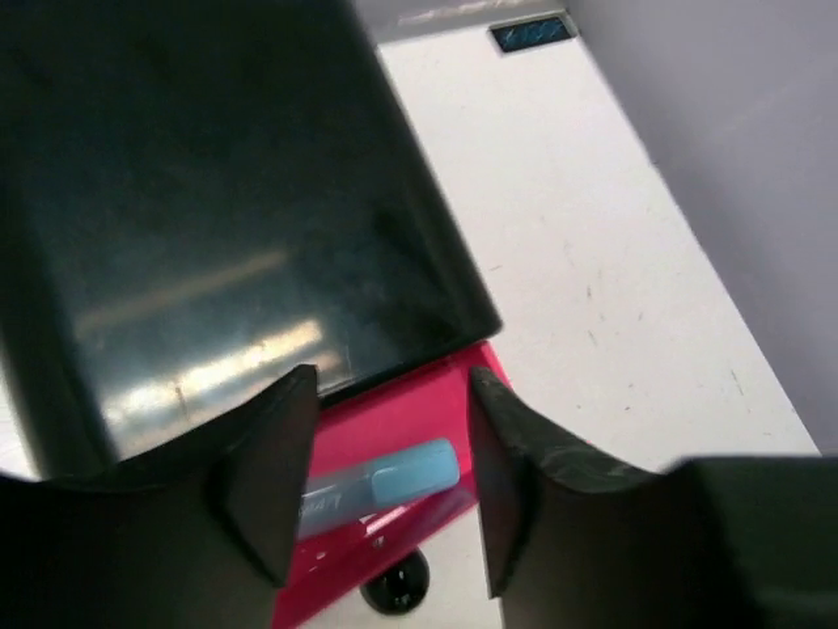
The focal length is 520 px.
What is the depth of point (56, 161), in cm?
18.3
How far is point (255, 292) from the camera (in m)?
0.19
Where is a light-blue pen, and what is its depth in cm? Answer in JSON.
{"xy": [338, 498], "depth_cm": 21.4}
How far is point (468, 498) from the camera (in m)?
0.23
